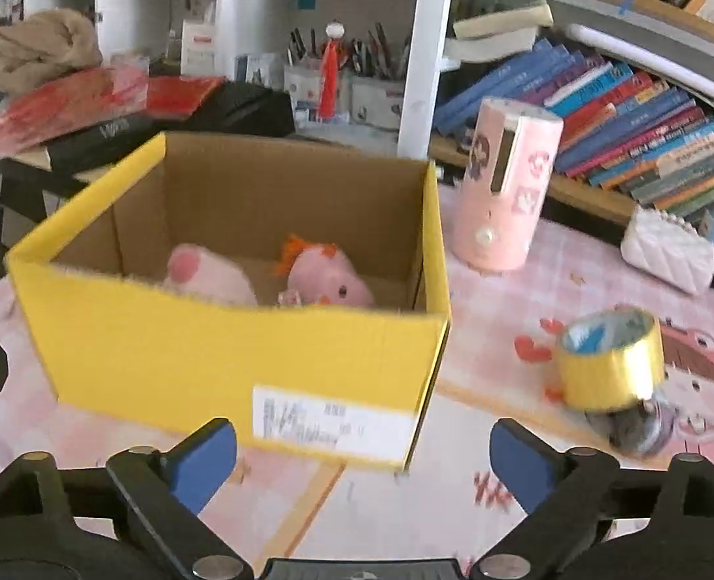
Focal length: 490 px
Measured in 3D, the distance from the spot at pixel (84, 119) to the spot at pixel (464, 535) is 769 millimeters.
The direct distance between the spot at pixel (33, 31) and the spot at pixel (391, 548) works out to 1236 millimeters.
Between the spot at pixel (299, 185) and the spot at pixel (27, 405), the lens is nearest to the spot at pixel (27, 405).
